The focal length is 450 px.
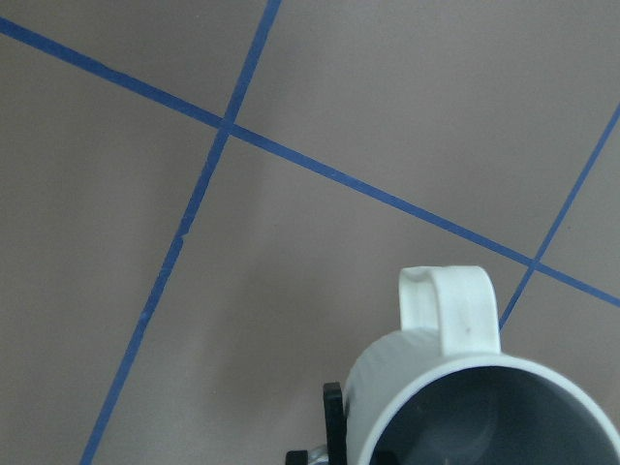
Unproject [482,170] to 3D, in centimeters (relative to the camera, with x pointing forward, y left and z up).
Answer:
(47.2, -18.2, 6.8)

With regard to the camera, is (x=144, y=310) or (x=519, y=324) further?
(x=519, y=324)

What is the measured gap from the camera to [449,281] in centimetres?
18.5

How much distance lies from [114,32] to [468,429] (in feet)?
1.17

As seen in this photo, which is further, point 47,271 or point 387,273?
point 387,273

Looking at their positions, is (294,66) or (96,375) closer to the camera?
(294,66)

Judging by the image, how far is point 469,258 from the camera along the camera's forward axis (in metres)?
0.50

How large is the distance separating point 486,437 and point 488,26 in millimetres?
368

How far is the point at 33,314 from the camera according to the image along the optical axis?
38.0 cm

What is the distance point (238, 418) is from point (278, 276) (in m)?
0.16

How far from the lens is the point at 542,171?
1.630ft

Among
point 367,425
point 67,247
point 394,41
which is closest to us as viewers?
point 367,425

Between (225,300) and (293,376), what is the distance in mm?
119

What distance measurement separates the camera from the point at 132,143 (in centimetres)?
36.3

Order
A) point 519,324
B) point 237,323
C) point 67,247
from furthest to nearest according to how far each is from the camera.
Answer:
point 519,324, point 237,323, point 67,247

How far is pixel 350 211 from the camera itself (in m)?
0.44

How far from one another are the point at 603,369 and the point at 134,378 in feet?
2.04

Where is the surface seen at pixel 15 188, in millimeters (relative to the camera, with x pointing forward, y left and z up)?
(348, 228, 36)

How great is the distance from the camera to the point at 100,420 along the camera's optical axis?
0.43 m

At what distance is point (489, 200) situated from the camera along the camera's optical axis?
48.7 cm

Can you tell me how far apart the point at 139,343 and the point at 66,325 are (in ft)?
0.21

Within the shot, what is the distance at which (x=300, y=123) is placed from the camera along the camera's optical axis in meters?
0.40

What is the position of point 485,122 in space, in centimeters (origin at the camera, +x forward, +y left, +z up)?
(45.6, -17.8, 11.4)
